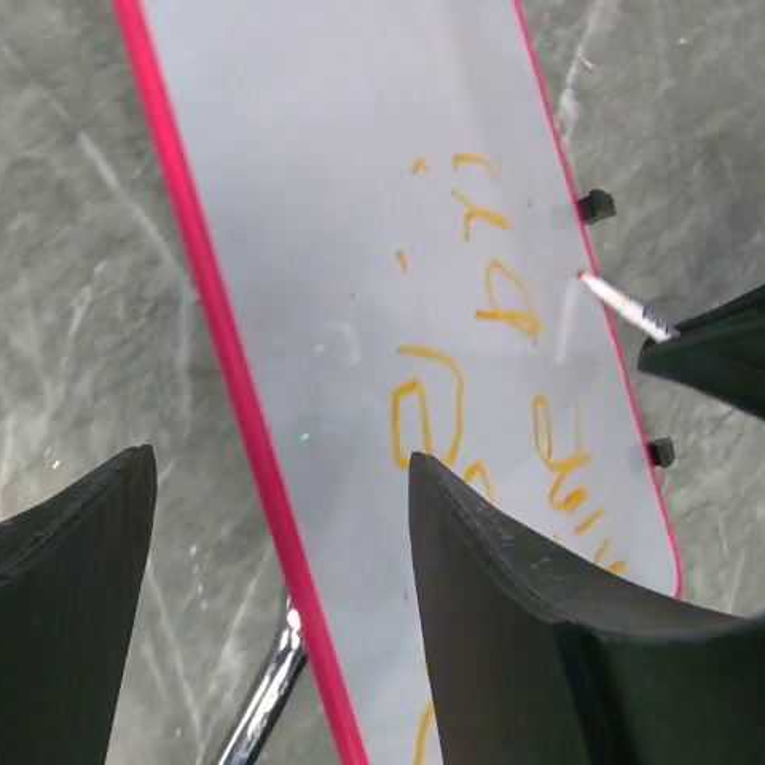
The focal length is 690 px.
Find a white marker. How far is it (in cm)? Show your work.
Position in the image: (627, 306)
Endpoints: (578, 273), (670, 338)
Apparent size = √((670 − 578)² + (338 − 273)²) = 113 px
True size ≈ 6.1 cm
Depth = focal length × true size ÷ apparent size = 690 × 6.1 ÷ 113 = 37.2 cm
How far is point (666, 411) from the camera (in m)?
0.442
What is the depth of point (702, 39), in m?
0.453
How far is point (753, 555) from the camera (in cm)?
46.1
